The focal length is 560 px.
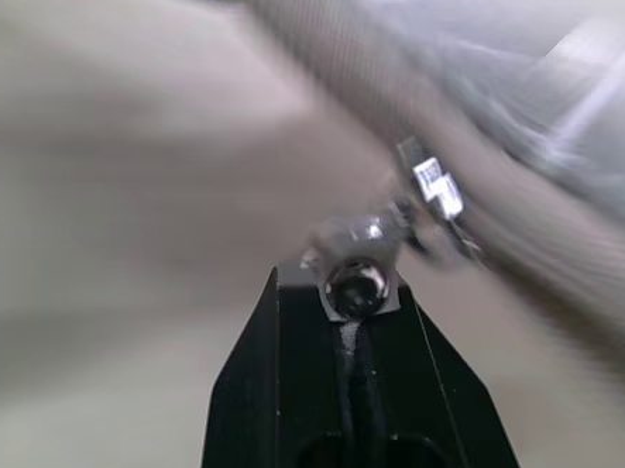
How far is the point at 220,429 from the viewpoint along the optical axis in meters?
0.059

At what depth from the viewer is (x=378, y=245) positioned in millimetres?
76

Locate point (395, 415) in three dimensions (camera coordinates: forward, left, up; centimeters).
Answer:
(6.3, -0.9, -2.0)

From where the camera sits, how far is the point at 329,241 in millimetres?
76

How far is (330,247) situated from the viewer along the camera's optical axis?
7.6 cm

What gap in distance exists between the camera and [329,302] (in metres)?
0.074

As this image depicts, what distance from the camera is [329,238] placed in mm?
76

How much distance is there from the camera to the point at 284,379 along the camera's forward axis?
0.064m

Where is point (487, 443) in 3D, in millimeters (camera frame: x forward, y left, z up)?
(62, -19, -23)

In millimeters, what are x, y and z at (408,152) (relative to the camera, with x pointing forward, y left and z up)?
(78, -13, 11)

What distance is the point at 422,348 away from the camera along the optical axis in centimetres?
7.1

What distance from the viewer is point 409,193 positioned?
80 mm
